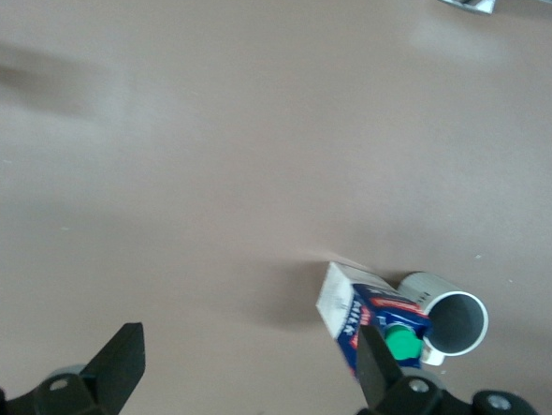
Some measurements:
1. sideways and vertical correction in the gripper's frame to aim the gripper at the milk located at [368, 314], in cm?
Right 10.6 centimetres / down 6.2 centimetres
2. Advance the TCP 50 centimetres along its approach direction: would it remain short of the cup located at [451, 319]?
No
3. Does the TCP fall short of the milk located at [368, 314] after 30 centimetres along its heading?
No
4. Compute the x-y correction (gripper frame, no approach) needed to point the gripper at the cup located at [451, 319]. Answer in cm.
Right 25.6 centimetres / down 12.0 centimetres
